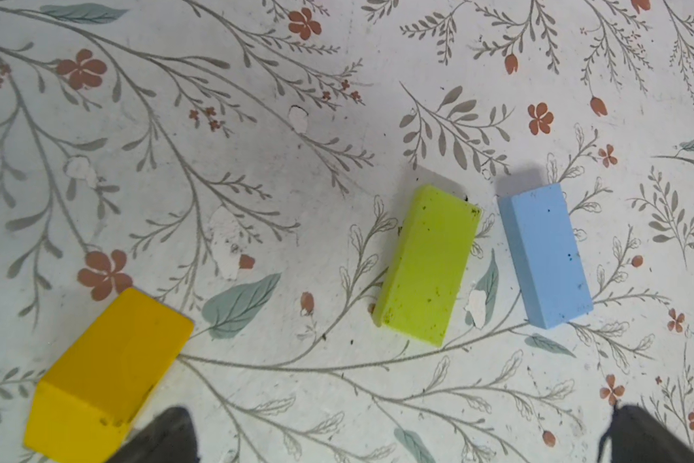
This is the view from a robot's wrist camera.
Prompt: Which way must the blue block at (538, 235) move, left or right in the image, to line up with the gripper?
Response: left

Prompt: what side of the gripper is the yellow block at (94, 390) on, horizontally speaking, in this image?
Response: left

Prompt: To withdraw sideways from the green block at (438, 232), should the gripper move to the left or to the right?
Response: left

